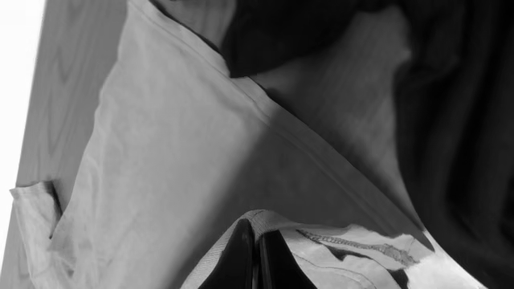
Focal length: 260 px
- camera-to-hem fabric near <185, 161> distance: 27.0 cm.
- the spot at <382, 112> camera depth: 17.1 cm.
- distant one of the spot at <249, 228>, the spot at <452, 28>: The spot at <452, 28>.
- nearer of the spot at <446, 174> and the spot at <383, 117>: The spot at <446, 174>.
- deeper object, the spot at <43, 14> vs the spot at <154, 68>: The spot at <43, 14>.
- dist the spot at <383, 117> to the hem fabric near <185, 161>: 18.9 cm.
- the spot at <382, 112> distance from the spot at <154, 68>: 22.9 cm.
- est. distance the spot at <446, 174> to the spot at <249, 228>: 12.1 cm.
